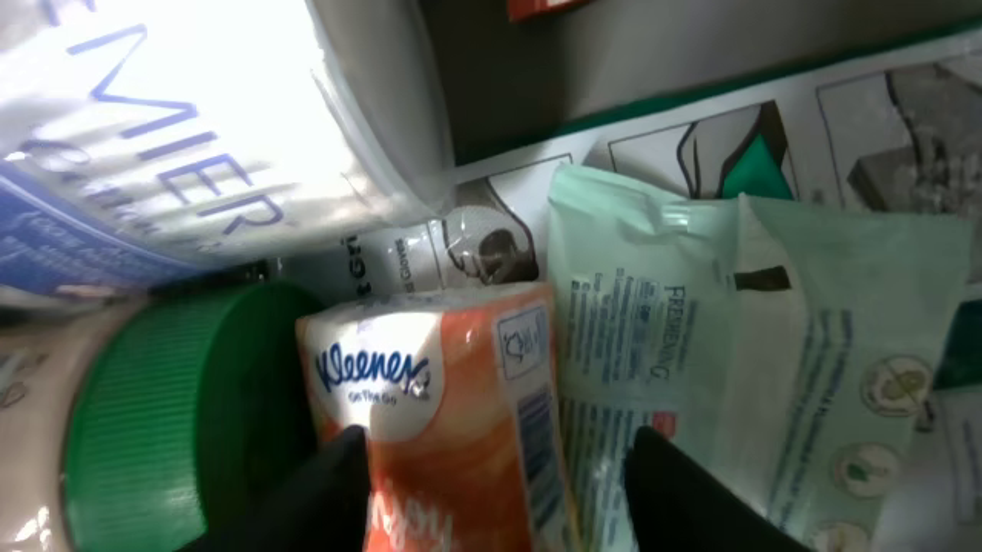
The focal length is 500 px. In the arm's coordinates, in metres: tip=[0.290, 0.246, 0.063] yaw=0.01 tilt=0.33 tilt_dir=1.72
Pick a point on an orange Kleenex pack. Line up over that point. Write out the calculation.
Orange Kleenex pack: at (431, 370)
Spot straight below the gripper: (489, 452)
Offset right in the image ≈ -0.009 m
Offset up in the image ≈ 0.020 m
Image right, in the arm's axes = (cos(yaw), sin(yaw)) = (cos(0.01), sin(0.01)) = (1.000, 0.010)
Image up, in the arm's axes = (-sin(yaw), cos(yaw)) = (-0.010, 1.000)
Move = offset right * image right + offset up * image up = -0.009 * (1.000, 0.010) + 0.020 * (-0.010, 1.000) = (-0.009, 0.020) m
Target = tip + move = (0.290, 0.246) + (-0.009, 0.020) = (0.281, 0.266) m
Distance to move = sqrt((-0.009)^2 + 0.020^2) = 0.022 m
Lined up to begin with (within 0.02 m)? 0.022 >= 0.02, so no
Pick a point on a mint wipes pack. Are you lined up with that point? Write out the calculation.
Mint wipes pack: at (758, 308)
Spot straight below the gripper: (489, 452)
Offset right in the image ≈ 0.051 m
Offset up in the image ≈ 0.027 m
Image right, in the arm's axes = (cos(yaw), sin(yaw)) = (cos(0.01), sin(0.01)) = (1.000, 0.010)
Image up, in the arm's axes = (-sin(yaw), cos(yaw)) = (-0.010, 1.000)
Move = offset right * image right + offset up * image up = 0.051 * (1.000, 0.010) + 0.027 * (-0.010, 1.000) = (0.051, 0.028) m
Target = tip + move = (0.290, 0.246) + (0.051, 0.028) = (0.341, 0.274) m
Distance to move = sqrt(0.051^2 + 0.028^2) = 0.058 m
Lined up (within 0.02 m)? 0.058 >= 0.02, so no
